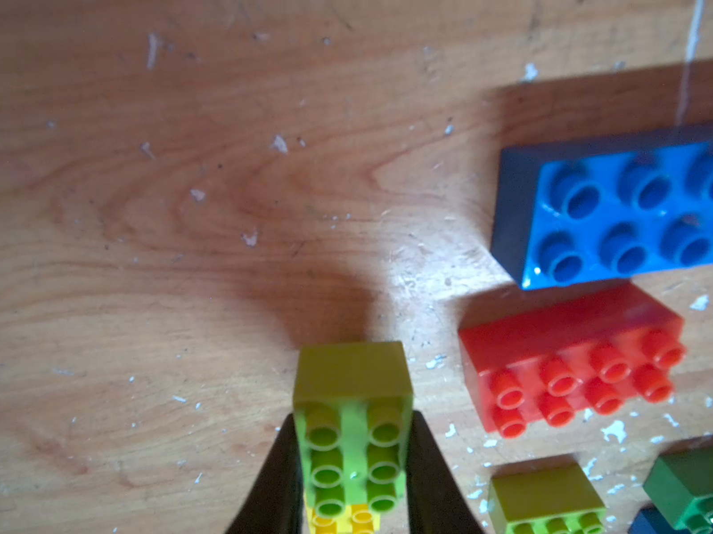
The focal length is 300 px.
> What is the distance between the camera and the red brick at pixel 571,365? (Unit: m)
0.098
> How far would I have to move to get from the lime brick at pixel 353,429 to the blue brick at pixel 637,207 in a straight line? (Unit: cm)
8.5
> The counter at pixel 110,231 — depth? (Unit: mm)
83
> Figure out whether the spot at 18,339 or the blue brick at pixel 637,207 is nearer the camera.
blue brick at pixel 637,207
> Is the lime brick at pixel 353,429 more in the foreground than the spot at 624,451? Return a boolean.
true
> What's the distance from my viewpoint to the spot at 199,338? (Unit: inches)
4.1
